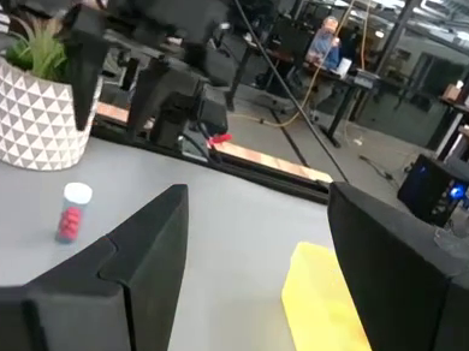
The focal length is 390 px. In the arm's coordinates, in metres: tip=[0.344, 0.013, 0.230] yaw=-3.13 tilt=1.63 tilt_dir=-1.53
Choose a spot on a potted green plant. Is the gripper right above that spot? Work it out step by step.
Potted green plant: pixel (35, 140)
Going straight down, the gripper lands: below the picture
Gap right in the picture ≈ -0.200 m
Gap up in the picture ≈ 0.360 m
Picture right, in the arm's axes = (cos(yaw), sin(yaw)) = (cos(-3.13), sin(-3.13)) = (-1.000, -0.012)
Picture up, in the arm's axes = (-sin(yaw), cos(yaw)) = (0.012, -1.000)
Move = gap right × picture right + gap up × picture up = -0.200 × (-1.000, -0.012) + 0.360 × (0.012, -1.000) = (0.204, -0.358) m
Goal = tip + move = (0.344, 0.013) + (0.204, -0.358) = (0.548, -0.345) m
Length of the move = √(0.204² + (-0.358)²) = 0.412 m
Lined up (within 0.02 m)? 0.412 ≥ 0.02, so no
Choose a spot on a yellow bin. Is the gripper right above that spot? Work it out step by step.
Yellow bin: pixel (324, 321)
Going straight down, the gripper lands: below the picture
Gap right in the picture ≈ 0.146 m
Gap up in the picture ≈ 0.186 m
Picture right, in the arm's axes = (cos(yaw), sin(yaw)) = (cos(-3.13), sin(-3.13)) = (-1.000, -0.012)
Picture up, in the arm's axes = (-sin(yaw), cos(yaw)) = (0.012, -1.000)
Move = gap right × picture right + gap up × picture up = 0.146 × (-1.000, -0.012) + 0.186 × (0.012, -1.000) = (-0.144, -0.188) m
Goal = tip + move = (0.344, 0.013) + (-0.144, -0.188) = (0.200, -0.175) m
Length of the move = √((-0.144)² + (-0.188)²) = 0.237 m
Lined up (within 0.02 m)? 0.237 ≥ 0.02, so no
